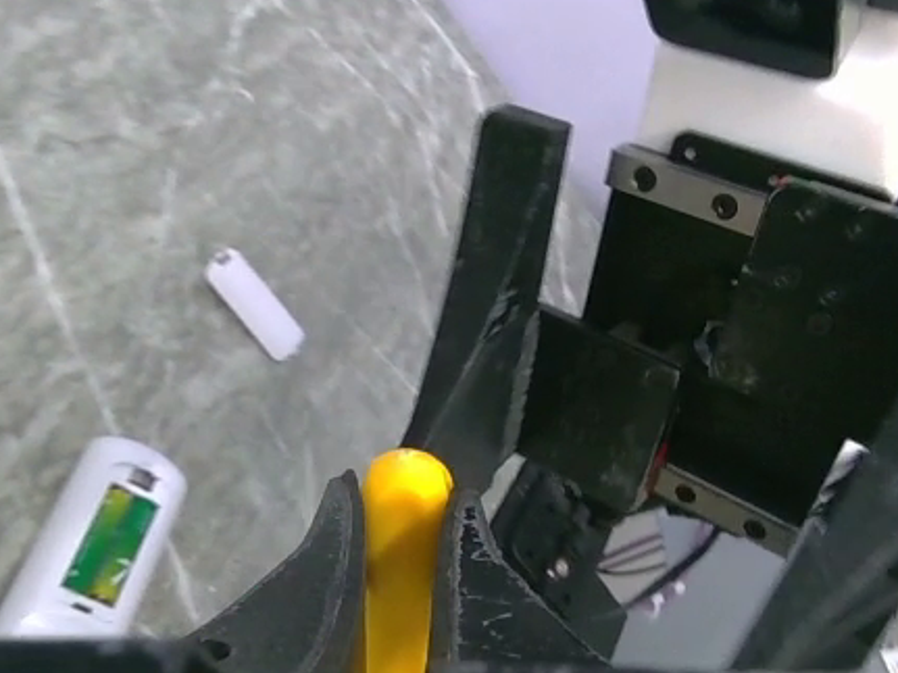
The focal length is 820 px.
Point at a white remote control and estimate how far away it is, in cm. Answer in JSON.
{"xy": [86, 574], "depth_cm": 30.5}
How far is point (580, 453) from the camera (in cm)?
22.6
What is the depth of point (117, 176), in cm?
39.3
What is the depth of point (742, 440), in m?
0.211
